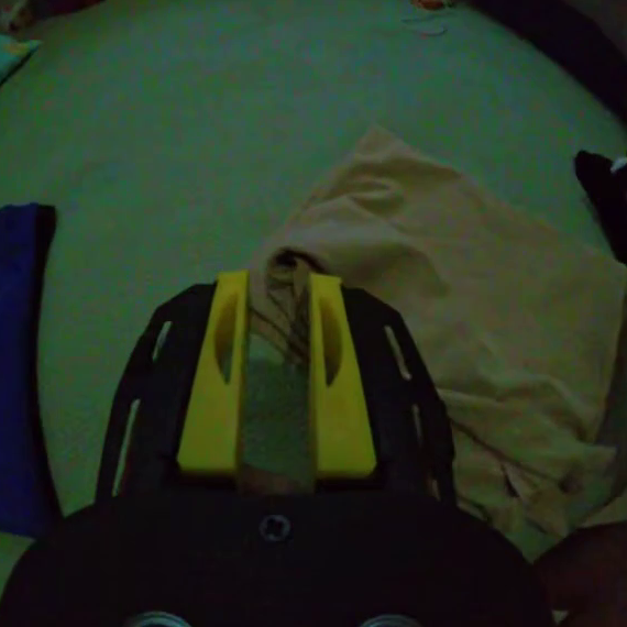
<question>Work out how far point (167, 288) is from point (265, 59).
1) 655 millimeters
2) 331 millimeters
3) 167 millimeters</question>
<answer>1)</answer>
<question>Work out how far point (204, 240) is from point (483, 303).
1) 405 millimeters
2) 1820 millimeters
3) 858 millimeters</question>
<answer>1)</answer>
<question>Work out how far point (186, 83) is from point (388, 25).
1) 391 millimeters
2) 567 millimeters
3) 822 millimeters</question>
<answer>3)</answer>
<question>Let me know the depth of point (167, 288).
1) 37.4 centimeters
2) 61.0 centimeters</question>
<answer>1)</answer>
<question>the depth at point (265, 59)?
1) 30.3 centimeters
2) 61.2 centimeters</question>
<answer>2)</answer>
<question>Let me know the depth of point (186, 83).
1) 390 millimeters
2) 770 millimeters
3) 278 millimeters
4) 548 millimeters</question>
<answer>4)</answer>
